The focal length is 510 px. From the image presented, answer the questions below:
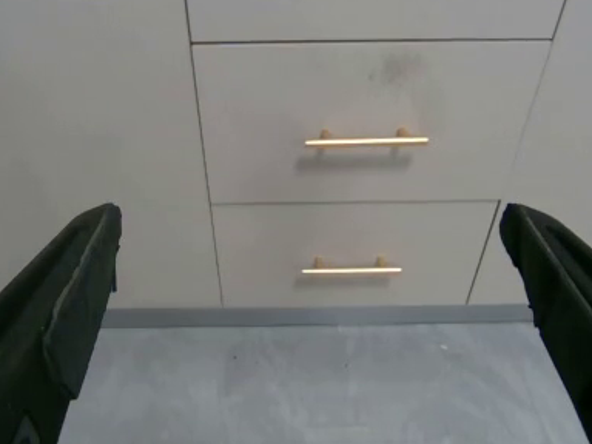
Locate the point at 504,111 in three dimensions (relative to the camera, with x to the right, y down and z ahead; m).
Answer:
(0.260, -0.138, 0.644)

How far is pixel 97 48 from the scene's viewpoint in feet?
1.869

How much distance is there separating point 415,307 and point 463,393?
0.564ft

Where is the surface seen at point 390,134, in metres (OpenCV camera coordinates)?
(0.121, -0.112, 0.658)

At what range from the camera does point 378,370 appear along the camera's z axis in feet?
2.841

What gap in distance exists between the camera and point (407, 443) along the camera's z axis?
2.520 ft

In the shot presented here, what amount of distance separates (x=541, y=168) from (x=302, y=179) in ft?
1.074

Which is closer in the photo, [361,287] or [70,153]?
[70,153]

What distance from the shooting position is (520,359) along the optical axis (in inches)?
34.99

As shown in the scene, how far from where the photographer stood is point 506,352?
0.899m

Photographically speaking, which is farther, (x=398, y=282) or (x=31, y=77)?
(x=398, y=282)

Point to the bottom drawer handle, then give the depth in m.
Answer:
(349, 270), 0.813 m

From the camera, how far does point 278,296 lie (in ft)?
2.854

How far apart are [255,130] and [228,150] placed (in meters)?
0.046

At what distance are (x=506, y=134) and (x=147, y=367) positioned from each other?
0.673m

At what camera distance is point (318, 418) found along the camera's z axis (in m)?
0.797

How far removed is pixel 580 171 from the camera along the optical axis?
714mm
